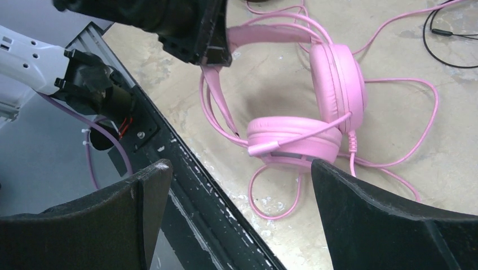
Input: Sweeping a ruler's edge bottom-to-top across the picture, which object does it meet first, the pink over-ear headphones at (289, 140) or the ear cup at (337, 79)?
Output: The pink over-ear headphones.
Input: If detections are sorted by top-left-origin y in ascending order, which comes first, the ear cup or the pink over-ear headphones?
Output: The ear cup.
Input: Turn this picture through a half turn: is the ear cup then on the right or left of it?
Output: Left.
